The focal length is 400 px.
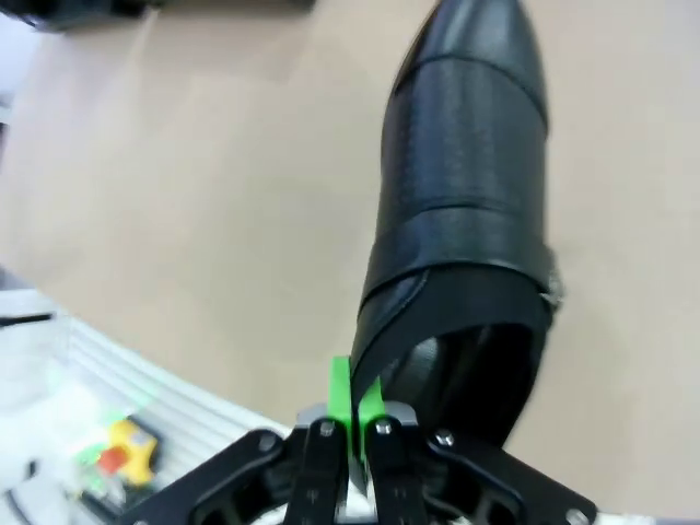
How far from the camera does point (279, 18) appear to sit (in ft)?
1.092

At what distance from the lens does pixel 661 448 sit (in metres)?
0.248

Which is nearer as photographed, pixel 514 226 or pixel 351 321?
pixel 514 226

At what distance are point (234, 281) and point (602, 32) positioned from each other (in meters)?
0.409

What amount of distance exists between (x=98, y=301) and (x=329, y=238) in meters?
0.290

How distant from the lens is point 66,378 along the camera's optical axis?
584mm

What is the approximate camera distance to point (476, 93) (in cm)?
13.3

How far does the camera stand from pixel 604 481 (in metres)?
0.263

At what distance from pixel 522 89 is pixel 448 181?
62 millimetres

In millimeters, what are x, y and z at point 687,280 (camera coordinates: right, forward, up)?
(286, 244, -8)

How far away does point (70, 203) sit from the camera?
0.411m

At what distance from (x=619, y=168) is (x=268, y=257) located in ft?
1.009

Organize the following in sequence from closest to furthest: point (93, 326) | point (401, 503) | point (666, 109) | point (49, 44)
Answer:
point (401, 503) < point (666, 109) < point (93, 326) < point (49, 44)

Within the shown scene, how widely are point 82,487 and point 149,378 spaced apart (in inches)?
11.32

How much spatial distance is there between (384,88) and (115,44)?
37.1 cm

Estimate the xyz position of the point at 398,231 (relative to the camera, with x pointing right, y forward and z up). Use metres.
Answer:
(0.017, 0.126, 0.013)

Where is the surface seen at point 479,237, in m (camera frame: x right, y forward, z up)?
(0.040, 0.114, 0.010)

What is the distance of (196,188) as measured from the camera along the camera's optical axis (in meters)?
0.358

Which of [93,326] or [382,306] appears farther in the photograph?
[93,326]

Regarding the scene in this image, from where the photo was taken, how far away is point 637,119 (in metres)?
0.253

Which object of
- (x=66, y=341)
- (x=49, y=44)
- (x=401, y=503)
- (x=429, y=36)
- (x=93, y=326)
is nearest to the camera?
(x=401, y=503)

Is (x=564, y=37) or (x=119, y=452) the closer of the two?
(x=564, y=37)

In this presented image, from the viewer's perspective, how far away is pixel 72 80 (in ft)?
1.362
